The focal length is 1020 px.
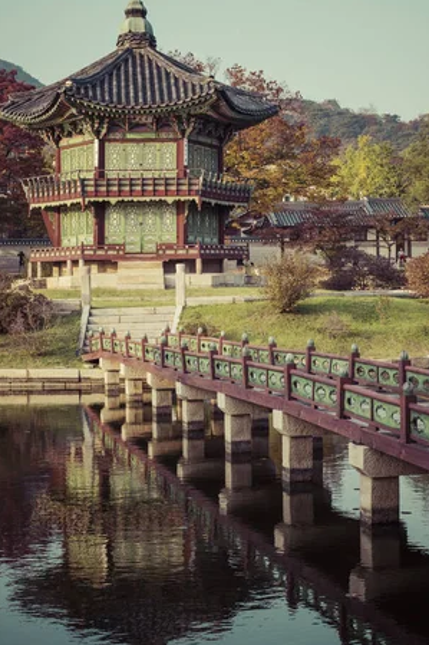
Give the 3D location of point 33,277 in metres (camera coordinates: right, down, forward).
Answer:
(-10.71, -2.63, 60.82)

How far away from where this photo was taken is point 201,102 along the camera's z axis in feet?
186

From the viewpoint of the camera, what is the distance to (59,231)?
63.1 meters

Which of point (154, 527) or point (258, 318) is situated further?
point (258, 318)

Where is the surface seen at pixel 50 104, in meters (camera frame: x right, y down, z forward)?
(-9.11, -12.15, 57.43)

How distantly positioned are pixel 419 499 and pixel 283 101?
57869mm

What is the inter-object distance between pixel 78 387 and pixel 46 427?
29.0 feet

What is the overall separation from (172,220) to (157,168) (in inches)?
123

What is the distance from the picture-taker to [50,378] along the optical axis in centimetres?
4252

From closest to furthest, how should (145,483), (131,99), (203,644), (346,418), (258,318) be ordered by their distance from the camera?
(203,644) → (346,418) → (145,483) → (258,318) → (131,99)

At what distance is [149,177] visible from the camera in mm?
58098

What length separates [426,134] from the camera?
54248 mm

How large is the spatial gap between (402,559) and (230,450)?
9.45m

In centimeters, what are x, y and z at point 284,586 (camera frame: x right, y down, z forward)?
(116, 434, 1668)

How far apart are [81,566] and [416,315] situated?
31.0 m

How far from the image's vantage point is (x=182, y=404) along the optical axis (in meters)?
31.2

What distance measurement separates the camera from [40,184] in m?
61.7

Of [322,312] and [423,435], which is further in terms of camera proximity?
[322,312]

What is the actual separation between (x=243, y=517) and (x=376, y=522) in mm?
3310

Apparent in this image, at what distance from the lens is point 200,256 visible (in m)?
58.0

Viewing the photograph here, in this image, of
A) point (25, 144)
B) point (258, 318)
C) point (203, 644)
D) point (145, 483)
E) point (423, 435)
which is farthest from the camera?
point (25, 144)

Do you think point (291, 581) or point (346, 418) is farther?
point (346, 418)

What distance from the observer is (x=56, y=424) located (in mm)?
33775
